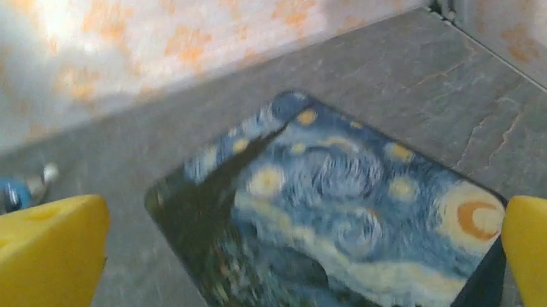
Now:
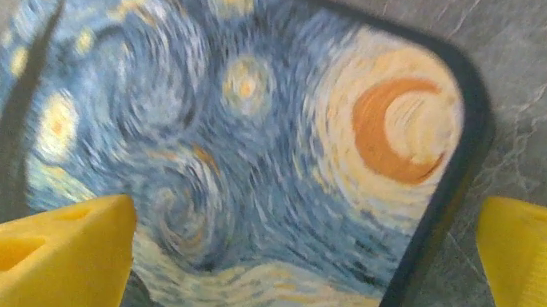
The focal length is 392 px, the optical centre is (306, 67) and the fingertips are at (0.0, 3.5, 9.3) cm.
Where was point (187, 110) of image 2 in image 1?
[366, 192]
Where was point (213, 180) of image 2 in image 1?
[378, 223]
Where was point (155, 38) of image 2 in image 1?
[350, 158]
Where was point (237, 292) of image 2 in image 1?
[386, 273]
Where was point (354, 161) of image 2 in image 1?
[457, 227]
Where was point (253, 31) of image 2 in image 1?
[410, 169]
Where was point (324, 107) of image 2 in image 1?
[444, 205]
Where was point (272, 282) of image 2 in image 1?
[408, 270]
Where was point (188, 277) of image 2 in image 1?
[354, 264]
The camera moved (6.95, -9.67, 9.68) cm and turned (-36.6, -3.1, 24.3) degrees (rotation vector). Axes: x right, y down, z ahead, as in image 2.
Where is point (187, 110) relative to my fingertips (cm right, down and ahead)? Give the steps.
Same point in image 1: (366, 192)
Lens distortion: small
Corrected for the turn = (366, 192) rotated by (36.6, 3.1, -24.3) degrees = (383, -103)
Disparity in y = -103 - 110 = -213 px
Pixels from centre = -103 - 67 = -170 px
Depth = (focal length * move down - pixels from centre * move ahead) / disparity = (392 * (-9.67) - (-170) * 9.68) / (-213) = (-3790.64 - (-1645.6)) / (-213) = -2145.04 / (-213) = 10.1 cm
Right of the camera = (x - centre x) * depth / focal length = (187 - 306) * 10.1 / 392 = -3.1 cm
Down from the camera = (y - centre y) * depth / focal length = (110 - 67) * 10.1 / 392 = 1.1 cm
From the fingertips = (right, down, depth) - fingertips = (-3.1, 1.1, 10.1) - (0.0, 3.5, 9.3) = (-3.1, -2.4, 0.8) cm
Between the fingers? no
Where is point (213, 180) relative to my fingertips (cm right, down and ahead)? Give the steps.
Same point in image 1: (378, 223)
Lens distortion: small
Corrected for the turn = (378, 223) rotated by (36.6, 3.1, -24.3) degrees = (403, -78)
Disparity in y = -78 - 180 = -258 px
Pixels from centre = -78 - 67 = -145 px
Depth = (focal length * move down - pixels from centre * move ahead) / disparity = (392 * (-9.67) - (-145) * 9.68) / (-258) = (-3790.64 - (-1403.6)) / (-258) = -2387.04 / (-258) = 9.3 cm
Right of the camera = (x - centre x) * depth / focal length = (213 - 306) * 9.3 / 392 = -2.2 cm
Down from the camera = (y - centre y) * depth / focal length = (180 - 67) * 9.3 / 392 = 2.7 cm
From the fingertips = (right, down, depth) - fingertips = (-2.2, 2.7, 9.3) - (0.0, 3.5, 9.3) = (-2.2, -0.8, 0.0) cm
Between the fingers? maybe
